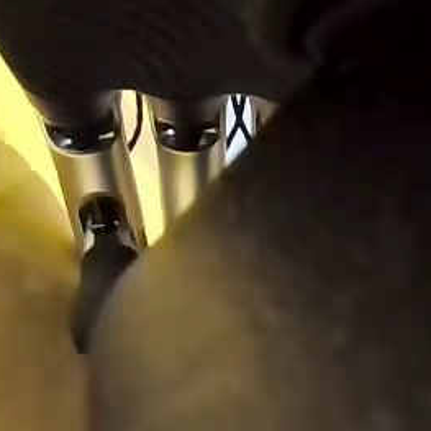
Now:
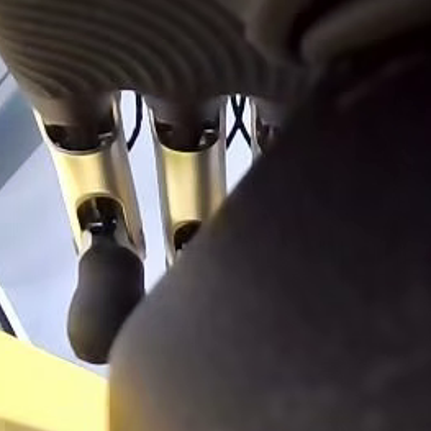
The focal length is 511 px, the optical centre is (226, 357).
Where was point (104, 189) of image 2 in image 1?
on the gripper
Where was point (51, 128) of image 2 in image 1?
on the gripper
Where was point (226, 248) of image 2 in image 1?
on the gripper
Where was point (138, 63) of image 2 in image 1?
on the gripper
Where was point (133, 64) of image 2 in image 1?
on the gripper
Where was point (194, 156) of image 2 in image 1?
on the gripper
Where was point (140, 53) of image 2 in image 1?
on the gripper
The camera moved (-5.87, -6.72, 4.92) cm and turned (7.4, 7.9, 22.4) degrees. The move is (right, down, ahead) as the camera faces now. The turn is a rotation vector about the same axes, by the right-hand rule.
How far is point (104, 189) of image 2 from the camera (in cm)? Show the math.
In image 1: it moves with the camera, so can't triangulate
Depth ≈ 13.3 cm
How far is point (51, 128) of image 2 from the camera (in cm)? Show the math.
In image 1: it moves with the camera, so can't triangulate
Depth ≈ 11.7 cm
